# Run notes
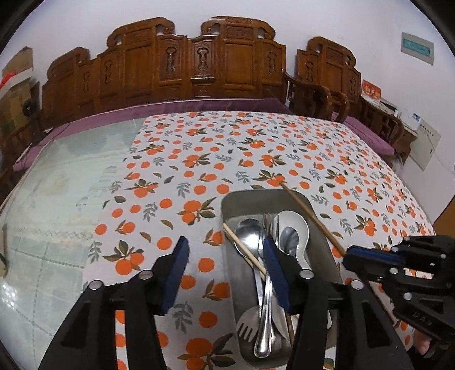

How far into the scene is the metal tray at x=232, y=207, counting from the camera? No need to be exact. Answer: 247 mm
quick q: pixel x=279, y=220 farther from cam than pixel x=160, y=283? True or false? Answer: true
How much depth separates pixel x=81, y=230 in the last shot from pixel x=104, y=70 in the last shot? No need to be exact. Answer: 650 mm
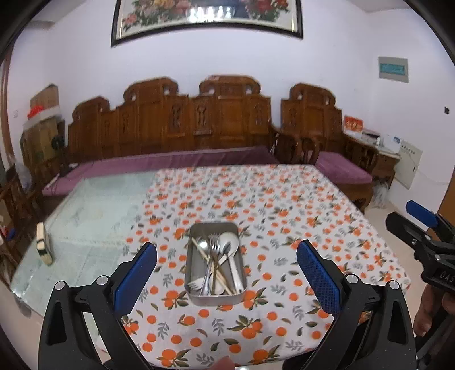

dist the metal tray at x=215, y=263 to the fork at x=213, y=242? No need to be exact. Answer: 63 mm
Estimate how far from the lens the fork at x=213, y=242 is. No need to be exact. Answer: 431 mm
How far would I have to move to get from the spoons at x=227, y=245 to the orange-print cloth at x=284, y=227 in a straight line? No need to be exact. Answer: 191 mm
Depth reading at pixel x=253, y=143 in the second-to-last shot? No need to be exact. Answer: 441 mm
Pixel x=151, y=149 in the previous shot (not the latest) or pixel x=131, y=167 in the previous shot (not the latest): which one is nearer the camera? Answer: pixel x=131, y=167 in the previous shot (not the latest)
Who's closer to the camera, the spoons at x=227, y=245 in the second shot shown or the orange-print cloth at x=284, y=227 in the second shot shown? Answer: the spoons
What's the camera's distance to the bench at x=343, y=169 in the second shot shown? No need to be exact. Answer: 1094 mm
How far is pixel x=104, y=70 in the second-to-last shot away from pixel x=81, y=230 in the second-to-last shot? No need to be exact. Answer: 1318 mm
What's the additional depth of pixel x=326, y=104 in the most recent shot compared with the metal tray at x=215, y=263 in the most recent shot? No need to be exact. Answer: 978 mm
